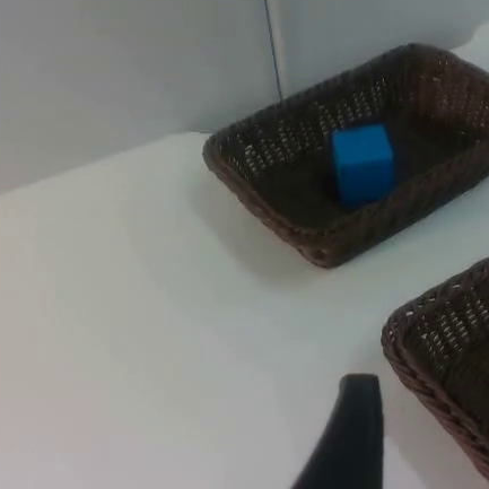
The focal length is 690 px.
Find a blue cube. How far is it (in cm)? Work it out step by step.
Location: (363, 149)
Edges: (336, 169), (393, 160)
Size in the image = √((393 − 336)² + (169 − 160)²) = 58 px
True size ≈ 5.3 cm
Depth = focal length × true size ÷ size in the image = 690 × 5.3 ÷ 58 = 63.1 cm
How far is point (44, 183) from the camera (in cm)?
75.5
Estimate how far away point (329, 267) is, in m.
0.623
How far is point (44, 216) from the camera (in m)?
0.714
